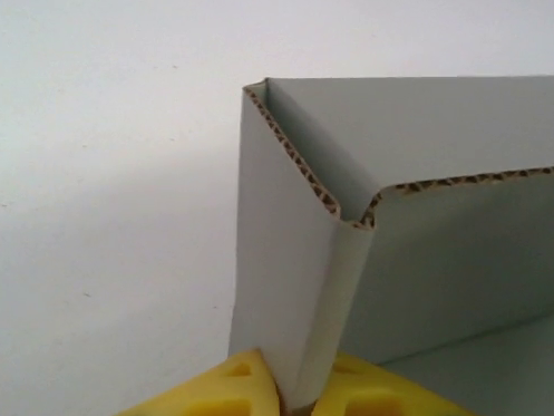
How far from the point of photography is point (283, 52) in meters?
0.28

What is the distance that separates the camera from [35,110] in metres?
0.20

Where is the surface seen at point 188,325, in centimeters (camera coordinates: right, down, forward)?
(-3.0, 4.0, 14.8)

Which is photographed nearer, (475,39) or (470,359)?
(470,359)

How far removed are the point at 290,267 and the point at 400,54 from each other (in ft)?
0.96

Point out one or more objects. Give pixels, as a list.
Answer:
- paper box (446,134)

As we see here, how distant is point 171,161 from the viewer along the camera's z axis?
197 mm

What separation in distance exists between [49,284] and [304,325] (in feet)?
0.38

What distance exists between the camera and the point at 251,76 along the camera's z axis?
0.26 metres

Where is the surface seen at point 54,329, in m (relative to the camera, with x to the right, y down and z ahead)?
(-0.071, 0.038, 0.137)

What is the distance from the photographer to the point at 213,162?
0.20 m

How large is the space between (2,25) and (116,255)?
169mm

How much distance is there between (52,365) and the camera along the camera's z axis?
13.0cm

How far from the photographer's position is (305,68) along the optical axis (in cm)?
27.7

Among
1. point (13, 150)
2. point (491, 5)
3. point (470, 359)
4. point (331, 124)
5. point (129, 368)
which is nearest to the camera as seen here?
point (331, 124)

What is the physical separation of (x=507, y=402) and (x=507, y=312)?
0.107ft

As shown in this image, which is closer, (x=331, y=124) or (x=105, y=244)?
(x=331, y=124)

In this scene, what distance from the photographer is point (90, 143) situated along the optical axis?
0.633ft
